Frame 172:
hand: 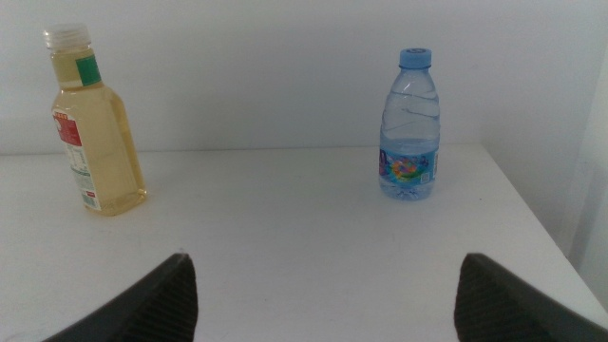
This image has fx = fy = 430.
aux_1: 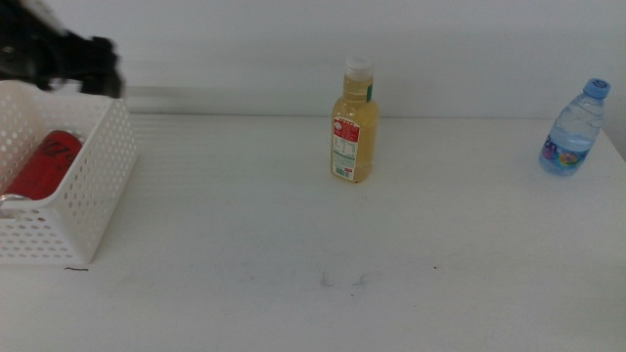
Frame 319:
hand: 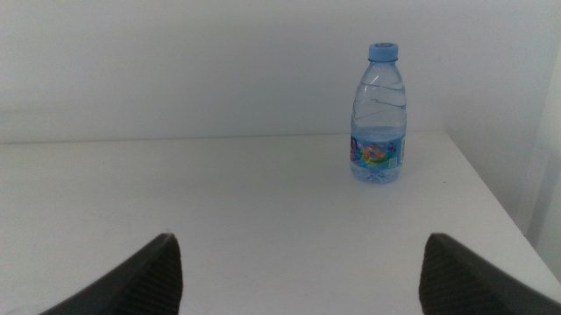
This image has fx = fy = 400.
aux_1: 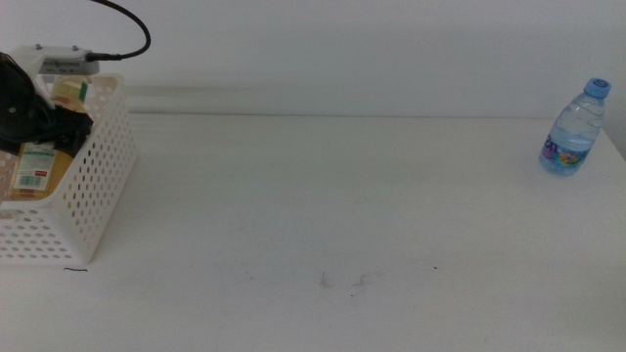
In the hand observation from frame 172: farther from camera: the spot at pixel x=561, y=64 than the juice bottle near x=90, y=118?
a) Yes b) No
a)
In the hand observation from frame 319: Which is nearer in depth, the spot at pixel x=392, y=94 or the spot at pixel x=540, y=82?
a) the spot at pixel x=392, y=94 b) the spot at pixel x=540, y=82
a)
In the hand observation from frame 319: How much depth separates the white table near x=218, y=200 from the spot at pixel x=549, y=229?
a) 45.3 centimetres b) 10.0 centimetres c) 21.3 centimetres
b)
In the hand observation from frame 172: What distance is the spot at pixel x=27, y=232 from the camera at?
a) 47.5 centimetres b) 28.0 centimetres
a)
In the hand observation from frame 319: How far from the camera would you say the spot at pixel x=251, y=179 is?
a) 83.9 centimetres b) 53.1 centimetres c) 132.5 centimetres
b)
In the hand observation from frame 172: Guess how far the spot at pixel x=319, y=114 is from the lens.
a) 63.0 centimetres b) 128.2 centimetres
a)
